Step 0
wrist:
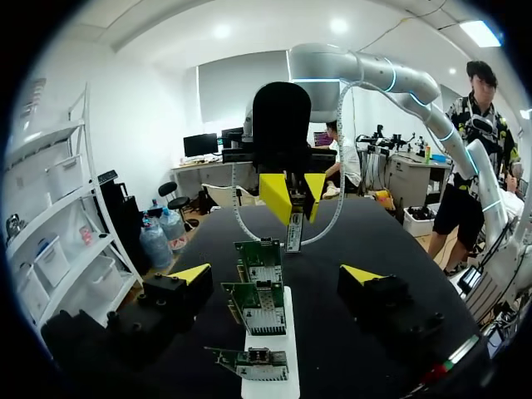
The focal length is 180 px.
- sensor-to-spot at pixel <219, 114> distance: 2.65 meters
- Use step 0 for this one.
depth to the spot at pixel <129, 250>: 1.14 meters
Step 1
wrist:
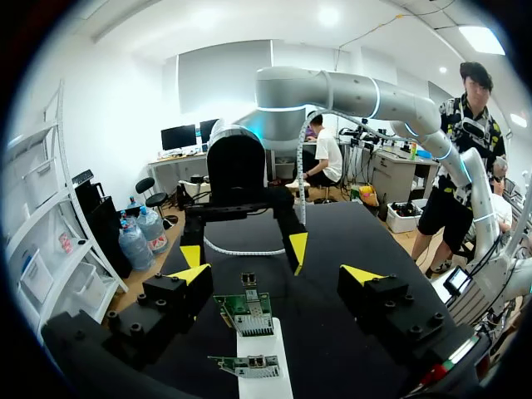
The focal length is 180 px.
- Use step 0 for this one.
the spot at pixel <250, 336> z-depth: 0.22 meters
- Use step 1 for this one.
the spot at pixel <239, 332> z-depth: 0.21 meters
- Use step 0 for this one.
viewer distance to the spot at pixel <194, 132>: 2.77 meters
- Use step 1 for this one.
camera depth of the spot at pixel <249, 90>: 2.34 meters
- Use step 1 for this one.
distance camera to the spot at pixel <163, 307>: 0.05 meters
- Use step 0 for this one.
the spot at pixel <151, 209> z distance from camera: 1.59 meters
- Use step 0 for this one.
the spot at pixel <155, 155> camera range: 1.97 meters
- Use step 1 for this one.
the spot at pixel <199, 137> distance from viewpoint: 2.49 meters
